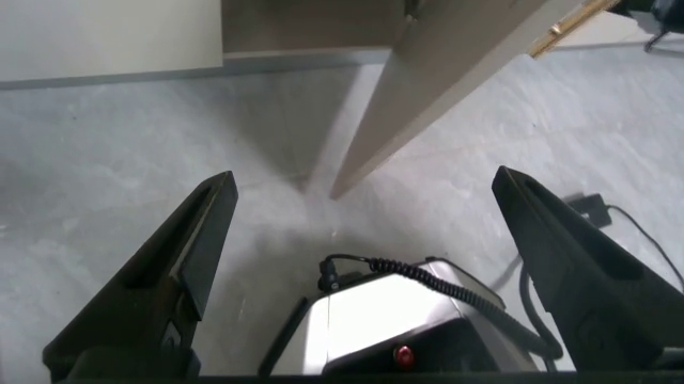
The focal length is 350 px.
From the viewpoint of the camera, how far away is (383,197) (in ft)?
2.67

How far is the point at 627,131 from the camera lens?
1088 mm

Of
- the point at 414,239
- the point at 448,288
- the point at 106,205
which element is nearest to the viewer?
the point at 448,288

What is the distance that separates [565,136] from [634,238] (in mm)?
361

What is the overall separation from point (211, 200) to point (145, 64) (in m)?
0.61

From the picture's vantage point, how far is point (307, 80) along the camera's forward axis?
2.694 feet

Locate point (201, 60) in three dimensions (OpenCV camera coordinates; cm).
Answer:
(-25.8, -25.1, 63.1)

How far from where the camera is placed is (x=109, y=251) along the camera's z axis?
0.64 metres

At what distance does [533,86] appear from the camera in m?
1.01

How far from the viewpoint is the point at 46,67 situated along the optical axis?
533 mm

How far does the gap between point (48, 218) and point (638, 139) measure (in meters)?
1.58

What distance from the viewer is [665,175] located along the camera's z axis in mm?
1102

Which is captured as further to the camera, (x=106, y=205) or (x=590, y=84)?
(x=590, y=84)

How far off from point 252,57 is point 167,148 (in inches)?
9.99

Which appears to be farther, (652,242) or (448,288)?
(652,242)

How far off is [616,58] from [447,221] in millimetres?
901

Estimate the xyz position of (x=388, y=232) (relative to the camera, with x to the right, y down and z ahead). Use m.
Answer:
(0.109, 0.083, 0.796)

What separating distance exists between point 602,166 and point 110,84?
1.30 meters

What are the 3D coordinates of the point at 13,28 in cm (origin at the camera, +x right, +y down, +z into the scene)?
(-43.7, -22.4, 45.2)

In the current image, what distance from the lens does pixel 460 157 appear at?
89.5 cm

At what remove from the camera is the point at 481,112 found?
94.5 centimetres

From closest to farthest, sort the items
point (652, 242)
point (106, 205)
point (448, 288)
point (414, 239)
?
1. point (448, 288)
2. point (106, 205)
3. point (414, 239)
4. point (652, 242)
